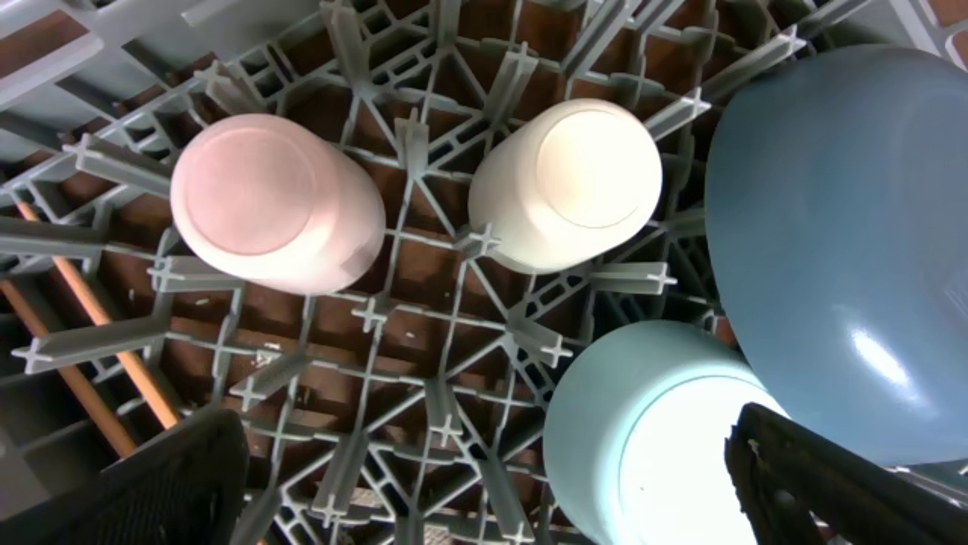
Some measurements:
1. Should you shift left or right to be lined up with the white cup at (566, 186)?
Looks like right.
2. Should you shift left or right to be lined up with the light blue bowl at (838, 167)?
Looks like right.
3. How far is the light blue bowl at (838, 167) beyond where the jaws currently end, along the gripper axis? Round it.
Estimated 11cm.
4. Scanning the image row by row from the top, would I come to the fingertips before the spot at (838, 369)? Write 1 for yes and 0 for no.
0.
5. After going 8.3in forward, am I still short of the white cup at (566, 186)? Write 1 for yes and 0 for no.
0
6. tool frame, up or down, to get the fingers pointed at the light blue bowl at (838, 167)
It's up in the gripper's frame.
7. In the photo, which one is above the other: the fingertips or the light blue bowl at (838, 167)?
The light blue bowl at (838, 167) appears above the fingertips in the photo.
